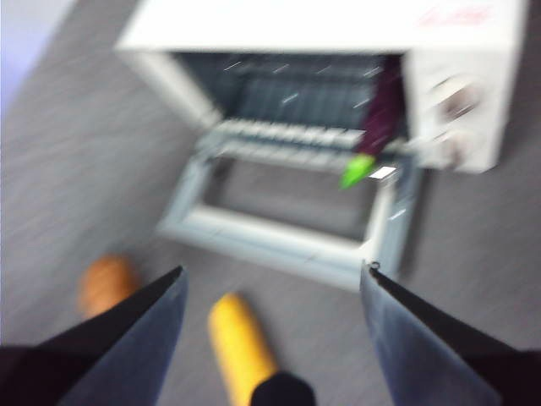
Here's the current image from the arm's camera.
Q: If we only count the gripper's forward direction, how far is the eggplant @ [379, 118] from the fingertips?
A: The eggplant @ [379, 118] is 25.4 cm ahead.
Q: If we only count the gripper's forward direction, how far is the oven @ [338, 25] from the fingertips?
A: The oven @ [338, 25] is 21.9 cm ahead.
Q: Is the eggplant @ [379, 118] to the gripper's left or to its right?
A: The answer is right.
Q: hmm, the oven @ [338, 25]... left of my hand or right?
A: Right.
